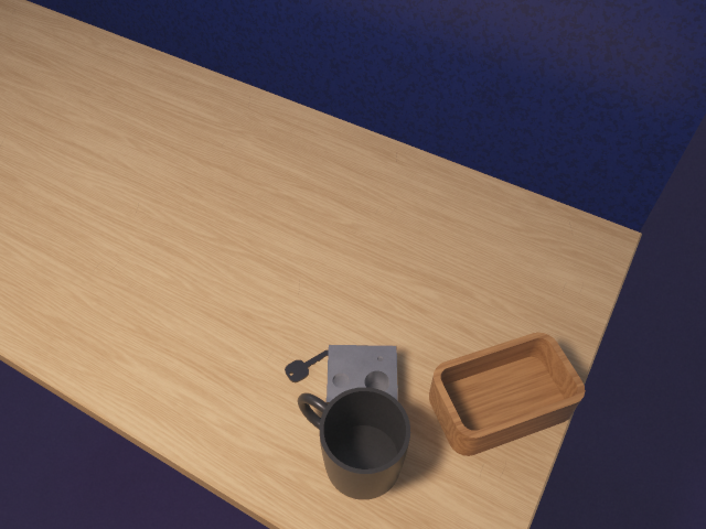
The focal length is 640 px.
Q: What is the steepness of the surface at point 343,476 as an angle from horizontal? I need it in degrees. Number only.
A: 89
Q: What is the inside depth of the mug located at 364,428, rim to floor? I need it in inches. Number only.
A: 2.8
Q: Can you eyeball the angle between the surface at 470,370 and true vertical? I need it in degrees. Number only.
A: 1
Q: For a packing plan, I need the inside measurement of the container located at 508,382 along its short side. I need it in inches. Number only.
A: 2.7
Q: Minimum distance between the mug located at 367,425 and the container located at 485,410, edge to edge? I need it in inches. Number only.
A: 1.8
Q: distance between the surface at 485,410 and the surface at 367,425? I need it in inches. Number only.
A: 4.8
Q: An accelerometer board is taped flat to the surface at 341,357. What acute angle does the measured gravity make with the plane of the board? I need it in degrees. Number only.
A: 90
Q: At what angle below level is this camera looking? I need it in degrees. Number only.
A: 52
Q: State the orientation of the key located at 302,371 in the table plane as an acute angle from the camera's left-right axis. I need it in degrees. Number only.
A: 34
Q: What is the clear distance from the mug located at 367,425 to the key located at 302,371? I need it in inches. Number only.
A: 1.9
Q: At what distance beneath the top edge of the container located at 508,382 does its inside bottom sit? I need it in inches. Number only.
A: 1.5
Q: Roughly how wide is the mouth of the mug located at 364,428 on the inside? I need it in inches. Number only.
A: 2.8
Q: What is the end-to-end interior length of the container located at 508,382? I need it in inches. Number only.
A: 4.8
